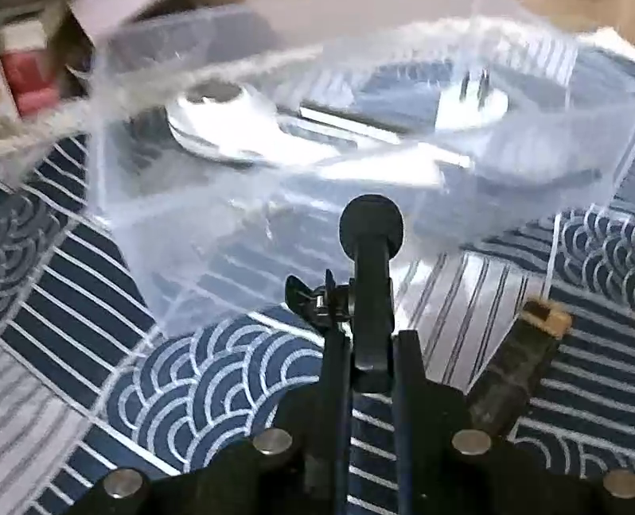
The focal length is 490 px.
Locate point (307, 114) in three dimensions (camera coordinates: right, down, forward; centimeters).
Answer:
(-0.6, -7.7, 25.8)

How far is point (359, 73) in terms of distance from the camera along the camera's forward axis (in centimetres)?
33.2

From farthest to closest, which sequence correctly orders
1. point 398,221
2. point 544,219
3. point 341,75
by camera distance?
point 341,75, point 544,219, point 398,221

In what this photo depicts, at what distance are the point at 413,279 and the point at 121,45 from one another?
0.660 ft

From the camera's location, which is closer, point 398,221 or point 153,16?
point 398,221

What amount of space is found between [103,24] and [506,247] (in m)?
0.269

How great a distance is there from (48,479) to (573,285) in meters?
0.242

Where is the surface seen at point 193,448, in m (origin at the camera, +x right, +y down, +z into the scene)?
(-0.046, 0.069, 0.164)

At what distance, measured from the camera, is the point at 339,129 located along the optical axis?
25.2 cm

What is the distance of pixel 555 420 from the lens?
6.62 inches

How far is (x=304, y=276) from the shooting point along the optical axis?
0.645 ft

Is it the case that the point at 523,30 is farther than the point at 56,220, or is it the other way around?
the point at 523,30

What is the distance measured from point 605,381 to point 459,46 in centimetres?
26.9

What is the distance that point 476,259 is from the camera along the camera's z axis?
0.721ft

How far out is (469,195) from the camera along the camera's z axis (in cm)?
19.6

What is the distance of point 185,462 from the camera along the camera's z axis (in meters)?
0.160

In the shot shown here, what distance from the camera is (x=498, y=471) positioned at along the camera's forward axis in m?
0.072

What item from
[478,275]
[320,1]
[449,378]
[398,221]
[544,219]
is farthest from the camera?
[320,1]

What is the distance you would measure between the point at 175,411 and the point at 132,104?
188 millimetres

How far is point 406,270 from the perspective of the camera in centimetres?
21.7

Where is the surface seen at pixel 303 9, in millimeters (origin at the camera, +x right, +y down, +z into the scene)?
(-11, -147, 265)

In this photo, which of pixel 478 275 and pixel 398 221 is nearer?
pixel 398 221

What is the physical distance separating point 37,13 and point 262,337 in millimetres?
221
